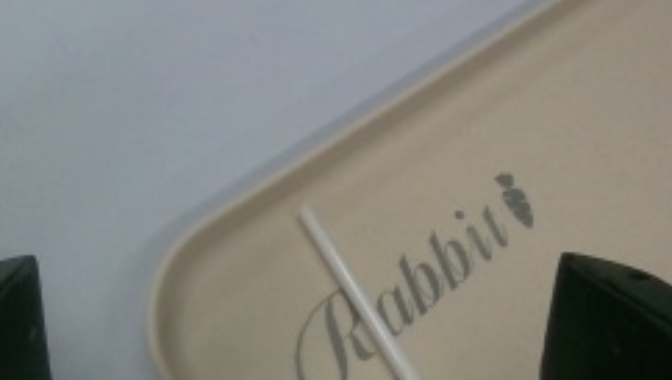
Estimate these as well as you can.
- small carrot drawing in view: Yes
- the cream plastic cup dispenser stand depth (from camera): Not visible
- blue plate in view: No
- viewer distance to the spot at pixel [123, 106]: 7.5 in
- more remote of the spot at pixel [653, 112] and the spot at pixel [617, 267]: The spot at pixel [653, 112]
